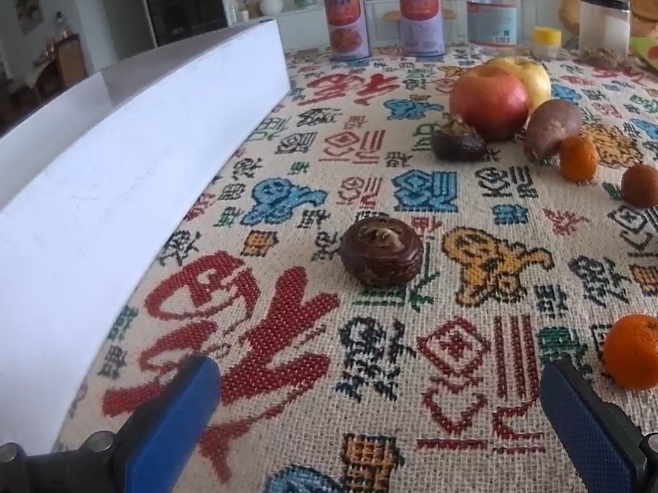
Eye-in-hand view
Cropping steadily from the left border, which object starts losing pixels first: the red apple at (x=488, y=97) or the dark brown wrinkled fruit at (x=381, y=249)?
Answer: the dark brown wrinkled fruit
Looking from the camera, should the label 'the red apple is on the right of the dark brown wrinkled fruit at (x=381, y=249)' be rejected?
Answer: no
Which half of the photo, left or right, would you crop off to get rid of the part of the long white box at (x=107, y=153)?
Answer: left
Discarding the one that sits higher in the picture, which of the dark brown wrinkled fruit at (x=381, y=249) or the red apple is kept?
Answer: the dark brown wrinkled fruit
